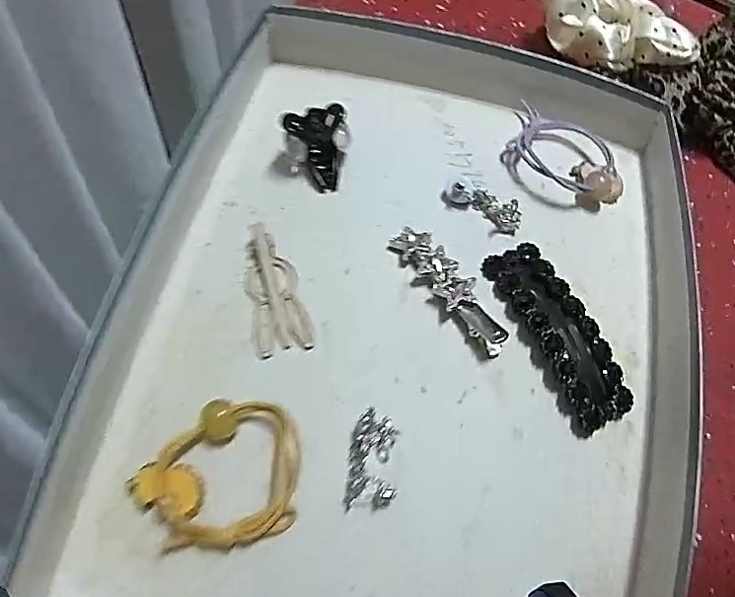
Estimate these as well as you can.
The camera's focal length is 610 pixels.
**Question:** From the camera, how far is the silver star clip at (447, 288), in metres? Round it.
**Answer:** 0.24m

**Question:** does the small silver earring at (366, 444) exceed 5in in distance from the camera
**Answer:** Yes

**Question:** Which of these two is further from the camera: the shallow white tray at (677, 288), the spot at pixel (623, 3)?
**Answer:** The spot at pixel (623, 3)

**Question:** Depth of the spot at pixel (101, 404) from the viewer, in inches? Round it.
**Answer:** 8in

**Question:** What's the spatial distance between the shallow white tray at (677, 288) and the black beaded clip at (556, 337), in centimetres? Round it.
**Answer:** 6cm

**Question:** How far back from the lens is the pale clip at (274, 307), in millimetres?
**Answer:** 233mm

